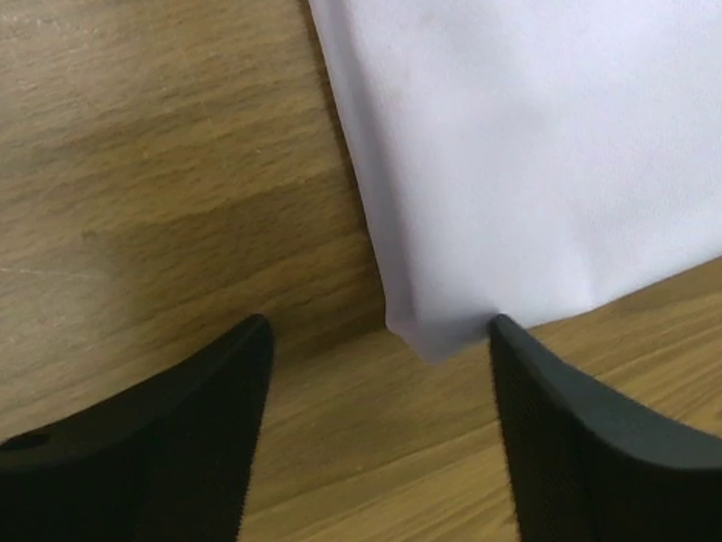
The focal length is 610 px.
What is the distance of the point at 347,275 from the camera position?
156 mm

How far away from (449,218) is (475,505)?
11.0cm

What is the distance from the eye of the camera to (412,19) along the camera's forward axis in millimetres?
124

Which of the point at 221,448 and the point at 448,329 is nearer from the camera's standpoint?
the point at 221,448

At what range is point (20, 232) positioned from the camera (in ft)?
0.432

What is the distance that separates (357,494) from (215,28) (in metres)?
0.135

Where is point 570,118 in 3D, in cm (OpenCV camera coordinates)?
(5.0, -3.7, 14.1)

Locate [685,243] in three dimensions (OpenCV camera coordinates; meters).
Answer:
(0.090, -0.008, 0.161)

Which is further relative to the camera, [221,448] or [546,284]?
[546,284]

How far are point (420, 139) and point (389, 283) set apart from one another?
3.9 centimetres

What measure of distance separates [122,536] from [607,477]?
0.185 ft

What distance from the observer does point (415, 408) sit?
17.8 centimetres

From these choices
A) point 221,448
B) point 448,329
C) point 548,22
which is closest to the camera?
point 221,448

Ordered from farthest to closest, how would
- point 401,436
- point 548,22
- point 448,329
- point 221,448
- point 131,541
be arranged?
1. point 401,436
2. point 448,329
3. point 548,22
4. point 221,448
5. point 131,541

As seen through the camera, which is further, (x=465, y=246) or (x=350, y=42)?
(x=465, y=246)

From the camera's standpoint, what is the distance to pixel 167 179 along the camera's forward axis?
0.135m

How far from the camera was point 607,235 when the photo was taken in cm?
15.5

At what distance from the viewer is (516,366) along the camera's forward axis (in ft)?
0.373

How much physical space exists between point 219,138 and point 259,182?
13 millimetres

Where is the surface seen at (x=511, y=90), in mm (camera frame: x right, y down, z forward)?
(34, -41, 134)

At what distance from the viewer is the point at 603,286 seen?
0.525 ft

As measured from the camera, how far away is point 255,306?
0.152m

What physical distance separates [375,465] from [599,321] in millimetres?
82
